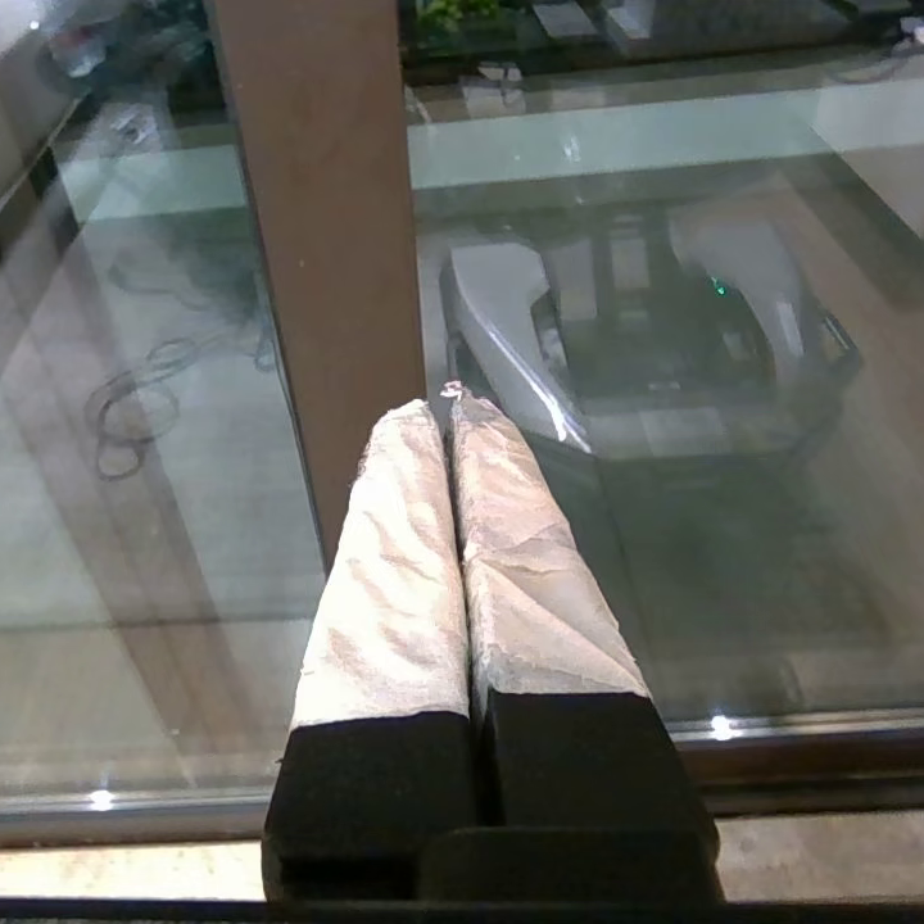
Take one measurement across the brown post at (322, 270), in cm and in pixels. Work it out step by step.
Actual span ≈ 8.7 cm
Opposite edges: (265, 282), (416, 252)
Span in pixels = √((416 - 265)² + (282 - 252)²) = 154 px
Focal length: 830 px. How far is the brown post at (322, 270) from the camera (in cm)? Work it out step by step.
Distance = focal length · actual span / span in pixels = 830 · 8.7 / 154 = 46.9 cm
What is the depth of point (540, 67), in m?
0.43
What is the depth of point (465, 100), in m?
0.44
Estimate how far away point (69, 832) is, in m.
1.07
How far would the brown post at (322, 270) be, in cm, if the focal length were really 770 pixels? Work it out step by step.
Distance = focal length · actual span / span in pixels = 770 · 8.7 / 154 = 43.5 cm
